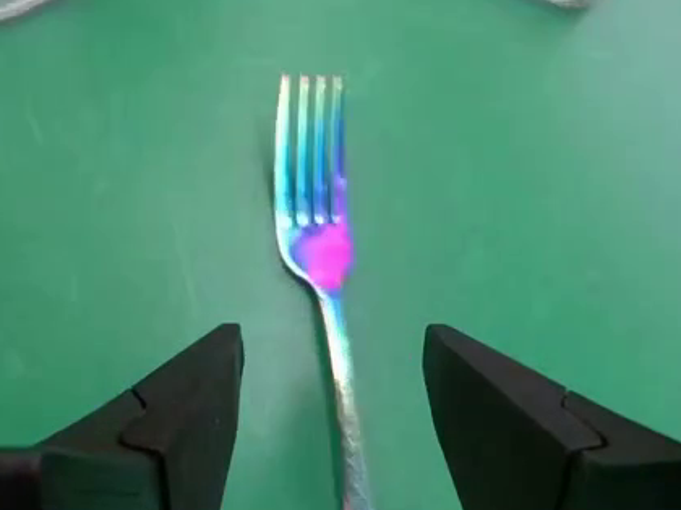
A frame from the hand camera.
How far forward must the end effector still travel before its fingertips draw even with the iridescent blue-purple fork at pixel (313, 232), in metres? 0.07 m
